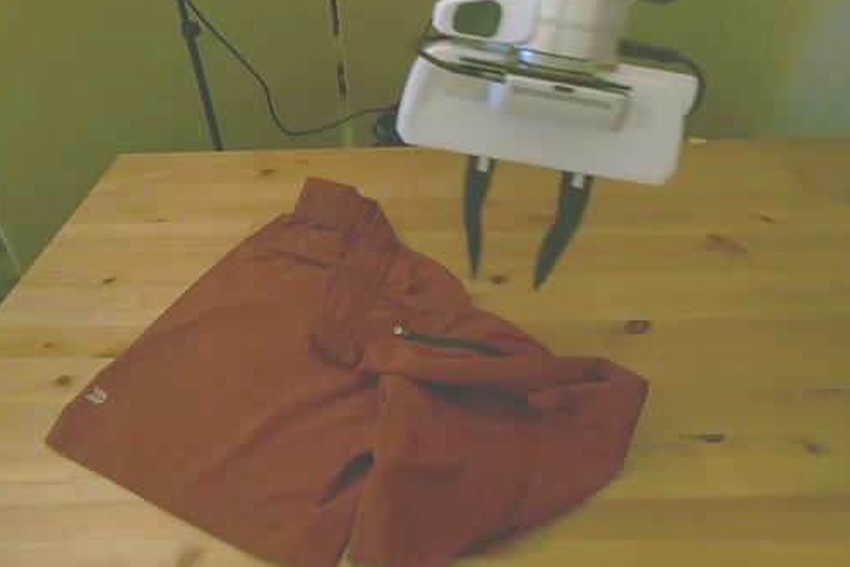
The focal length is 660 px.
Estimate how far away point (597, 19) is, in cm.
42.1
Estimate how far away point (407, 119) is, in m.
0.47
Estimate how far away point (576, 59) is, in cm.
42.8
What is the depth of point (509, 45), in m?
0.43
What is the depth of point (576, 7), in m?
0.42
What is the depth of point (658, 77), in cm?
45.2
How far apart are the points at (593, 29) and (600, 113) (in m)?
0.06
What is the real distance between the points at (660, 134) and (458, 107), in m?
0.14
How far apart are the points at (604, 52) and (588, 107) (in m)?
0.04
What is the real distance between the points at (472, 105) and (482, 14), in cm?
6.3
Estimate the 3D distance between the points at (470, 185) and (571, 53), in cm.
12.0
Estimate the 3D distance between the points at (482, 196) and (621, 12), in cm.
15.7
